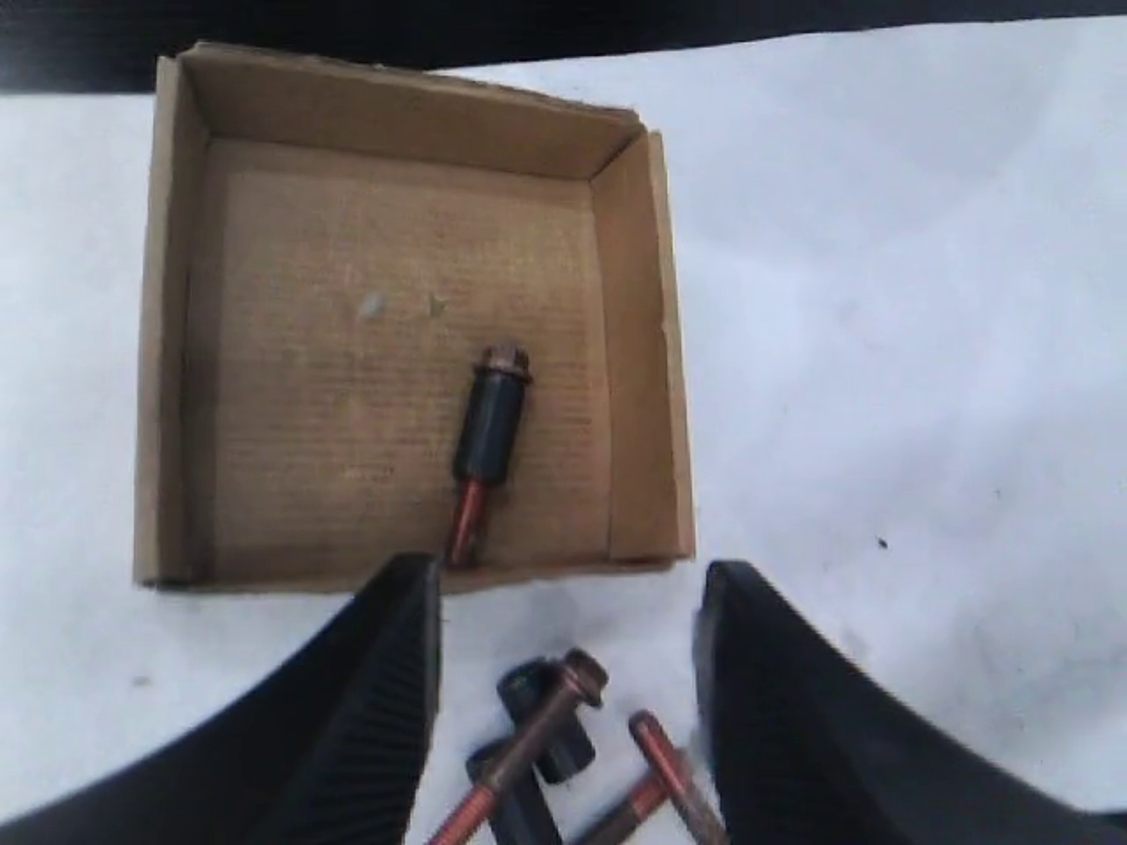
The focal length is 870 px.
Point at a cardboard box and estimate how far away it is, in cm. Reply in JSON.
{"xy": [643, 352], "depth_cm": 28.9}
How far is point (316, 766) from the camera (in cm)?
6.8
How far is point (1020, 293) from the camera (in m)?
0.392
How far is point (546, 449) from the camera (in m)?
0.296
